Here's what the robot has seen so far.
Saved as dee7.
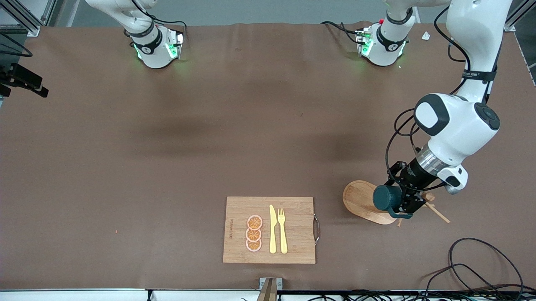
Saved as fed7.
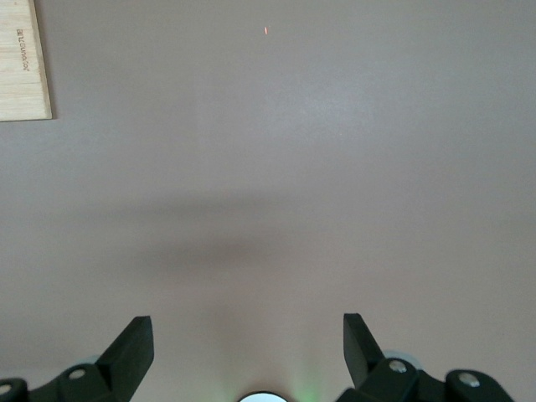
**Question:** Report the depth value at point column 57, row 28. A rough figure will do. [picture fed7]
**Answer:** Approx. 23 inches

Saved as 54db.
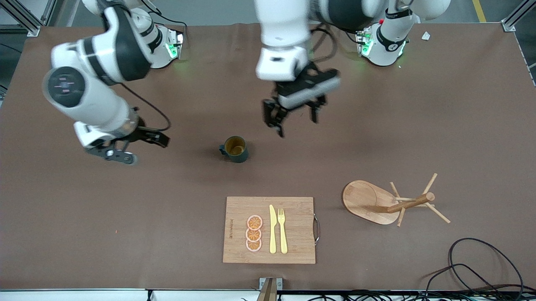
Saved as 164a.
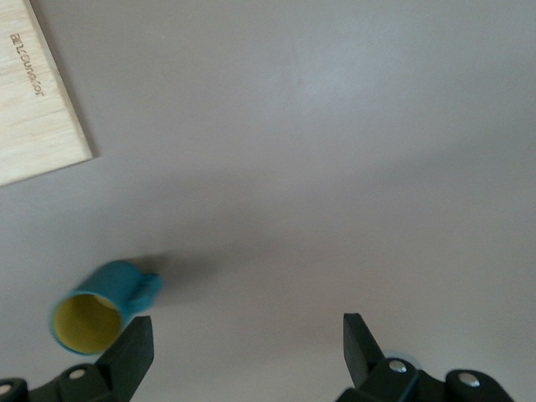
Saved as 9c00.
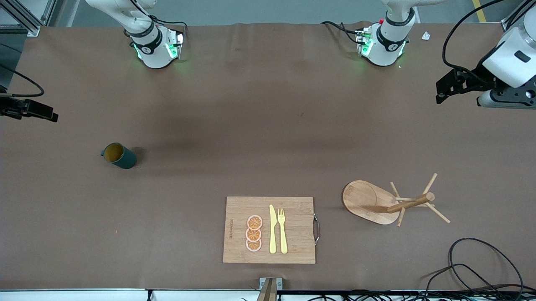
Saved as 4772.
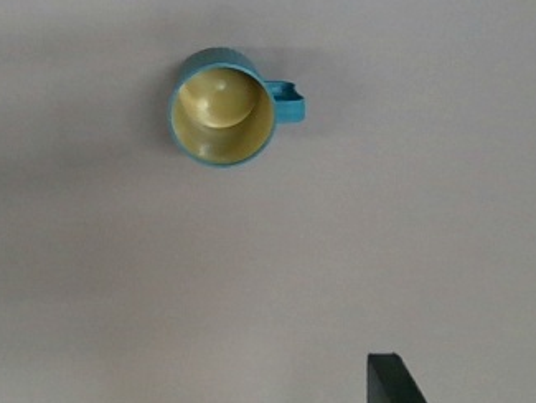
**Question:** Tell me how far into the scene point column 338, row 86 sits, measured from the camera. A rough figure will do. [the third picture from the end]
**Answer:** Approx. 16 inches

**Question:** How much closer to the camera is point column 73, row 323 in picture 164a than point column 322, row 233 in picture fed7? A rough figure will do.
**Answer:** 10 inches

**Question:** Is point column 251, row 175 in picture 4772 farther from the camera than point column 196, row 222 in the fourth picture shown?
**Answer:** Yep

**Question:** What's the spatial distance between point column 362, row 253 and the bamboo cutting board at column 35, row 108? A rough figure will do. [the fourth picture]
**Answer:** Approx. 18 inches

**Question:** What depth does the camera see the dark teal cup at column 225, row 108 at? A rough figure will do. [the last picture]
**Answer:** Approx. 22 inches

